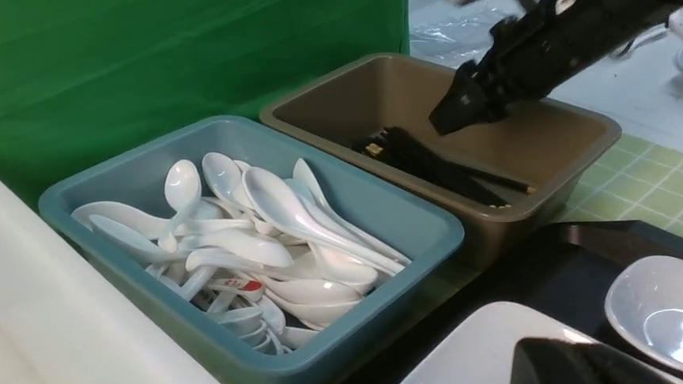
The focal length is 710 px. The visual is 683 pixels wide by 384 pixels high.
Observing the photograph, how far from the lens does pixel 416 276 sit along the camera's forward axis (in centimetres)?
51.3

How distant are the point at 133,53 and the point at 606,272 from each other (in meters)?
0.468

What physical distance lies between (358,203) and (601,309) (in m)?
0.219

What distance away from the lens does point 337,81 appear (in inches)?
31.24

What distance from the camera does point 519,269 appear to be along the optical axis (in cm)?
64.7

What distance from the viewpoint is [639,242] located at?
0.653 meters

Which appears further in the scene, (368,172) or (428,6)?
(428,6)

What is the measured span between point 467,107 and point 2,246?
15.01 inches

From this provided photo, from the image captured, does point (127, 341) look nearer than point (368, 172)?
Yes

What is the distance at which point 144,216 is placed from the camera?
0.615m

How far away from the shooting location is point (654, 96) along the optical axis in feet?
3.118

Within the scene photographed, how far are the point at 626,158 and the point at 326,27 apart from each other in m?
0.366

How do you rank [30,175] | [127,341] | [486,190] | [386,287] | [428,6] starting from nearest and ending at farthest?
[127,341]
[386,287]
[30,175]
[486,190]
[428,6]

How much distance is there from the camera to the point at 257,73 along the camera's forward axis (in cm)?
75.5

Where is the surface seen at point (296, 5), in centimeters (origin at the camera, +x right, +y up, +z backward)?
(-4.8, 19.7, -75.7)

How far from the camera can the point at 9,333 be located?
55.8 cm

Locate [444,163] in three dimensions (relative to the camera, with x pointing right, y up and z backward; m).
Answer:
(0.112, 0.032, -0.788)

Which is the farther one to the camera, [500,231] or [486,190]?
[486,190]

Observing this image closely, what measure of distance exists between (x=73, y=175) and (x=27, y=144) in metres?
0.055

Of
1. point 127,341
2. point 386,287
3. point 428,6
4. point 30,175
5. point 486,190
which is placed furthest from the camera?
point 428,6

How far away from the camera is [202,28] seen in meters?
0.686

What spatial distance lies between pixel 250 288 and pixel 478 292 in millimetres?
198

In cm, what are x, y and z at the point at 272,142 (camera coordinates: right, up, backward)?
(-6.6, 4.7, -68.1)
